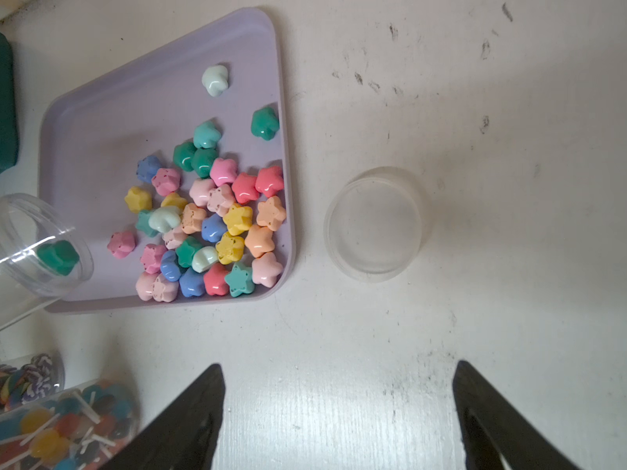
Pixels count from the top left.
If I nudge the candies horizontally to decrease its separation from the gripper, does it move left or right? Right
Which of the gripper's sides, left or right, faces away from the candies from the wrist camera's view? Right
If this photo were cut into a left photo and a right photo, which one, right or left, would the tray near [83, 134] mostly be missing from? Right
